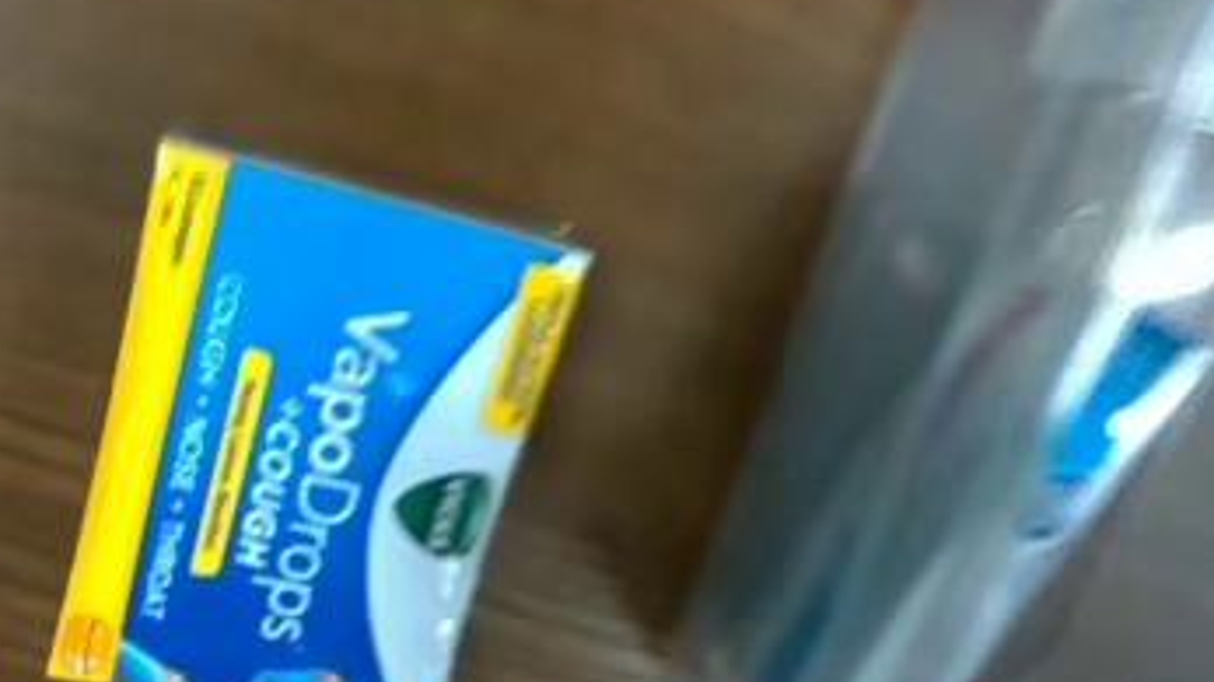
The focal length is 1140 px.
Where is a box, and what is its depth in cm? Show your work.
Position in the image: (344, 320)
Edges: (111, 408), (501, 492)
Size in pixels = √((501 - 111)² + (492 - 408)²) = 399 px
True size ≈ 7.5 cm
Depth = focal length × true size / size in pixels = 1140 × 7.5 / 399 = 21.4 cm
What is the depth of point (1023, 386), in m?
0.200
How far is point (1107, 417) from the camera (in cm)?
21.7
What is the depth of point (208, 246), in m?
0.202
